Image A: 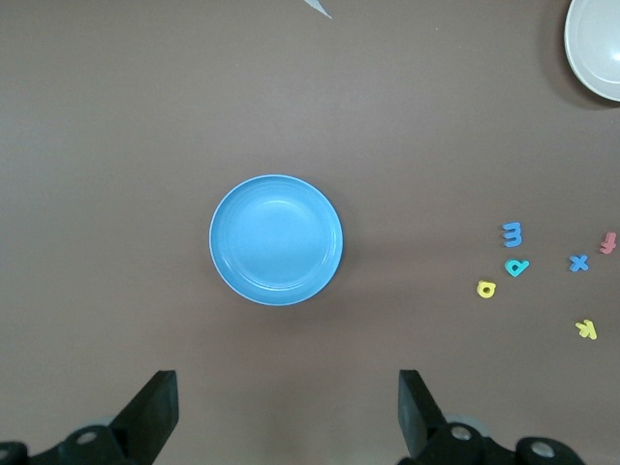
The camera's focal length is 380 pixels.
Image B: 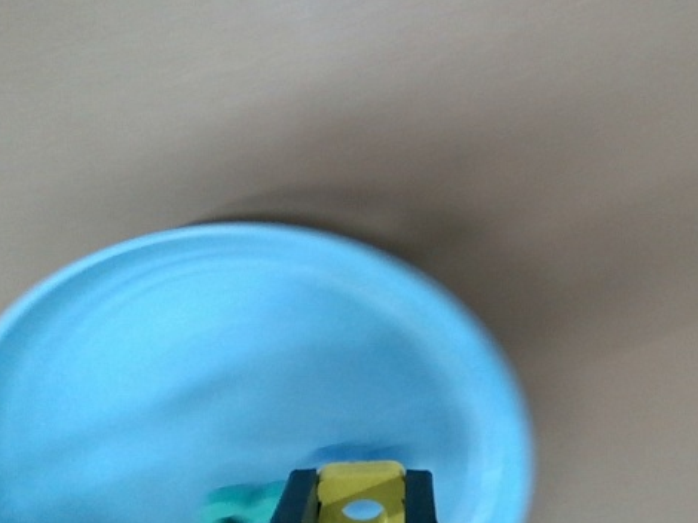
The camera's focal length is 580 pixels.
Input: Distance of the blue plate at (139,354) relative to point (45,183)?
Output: 63 mm.
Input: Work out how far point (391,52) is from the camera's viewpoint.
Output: 184 mm.
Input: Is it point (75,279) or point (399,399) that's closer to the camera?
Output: Point (75,279).
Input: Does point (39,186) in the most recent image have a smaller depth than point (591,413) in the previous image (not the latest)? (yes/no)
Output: Yes.
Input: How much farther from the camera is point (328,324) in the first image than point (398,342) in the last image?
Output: 398 mm.
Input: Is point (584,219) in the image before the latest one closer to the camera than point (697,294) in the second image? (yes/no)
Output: No.
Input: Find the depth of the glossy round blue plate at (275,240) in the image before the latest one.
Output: 574 mm.
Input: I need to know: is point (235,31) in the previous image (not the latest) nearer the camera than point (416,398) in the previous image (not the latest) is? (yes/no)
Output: No.
